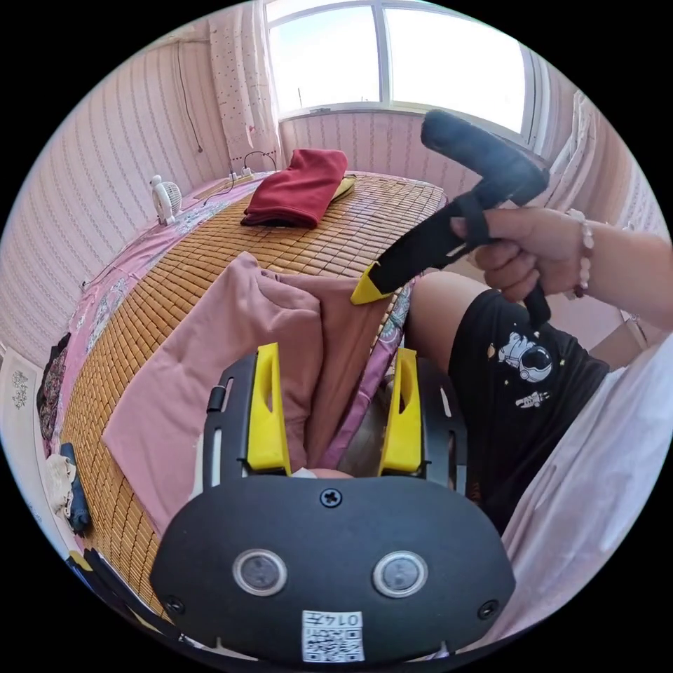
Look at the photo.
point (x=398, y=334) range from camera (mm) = 363
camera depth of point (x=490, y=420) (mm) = 192
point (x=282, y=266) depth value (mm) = 427
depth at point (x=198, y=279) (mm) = 447
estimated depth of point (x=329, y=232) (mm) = 485
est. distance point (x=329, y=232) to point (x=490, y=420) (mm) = 538
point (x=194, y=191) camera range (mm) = 1145
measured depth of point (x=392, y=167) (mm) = 1101
